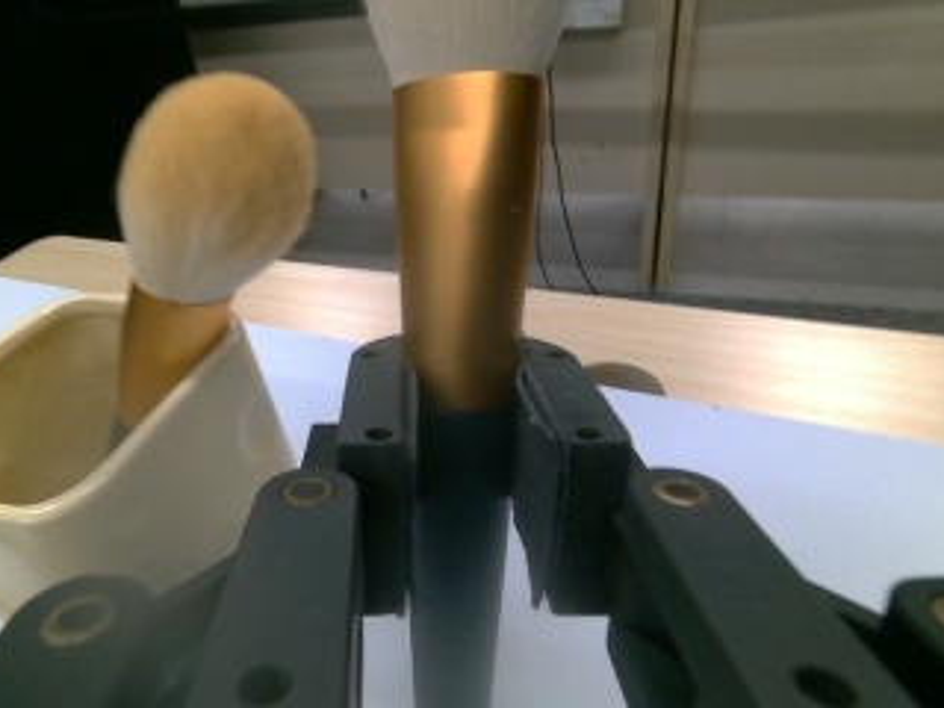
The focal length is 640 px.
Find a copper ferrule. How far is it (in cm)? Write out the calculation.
Position in the image: (467, 113)
Opposite edges: (467, 72), (467, 408)
Span in pixels = 408 − 72 = 336 px
Actual span ≈ 3.9 cm
Distance from the camera = focal length × actual span / span in pixels = 640 × 3.9 / 336 = 7.4 cm
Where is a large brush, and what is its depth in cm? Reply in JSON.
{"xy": [467, 48], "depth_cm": 7.2}
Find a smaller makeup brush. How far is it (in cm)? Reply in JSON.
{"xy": [219, 160], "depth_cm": 13.6}
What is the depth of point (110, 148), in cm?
133.9
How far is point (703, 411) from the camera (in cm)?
27.0
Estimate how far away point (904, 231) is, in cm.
134.0
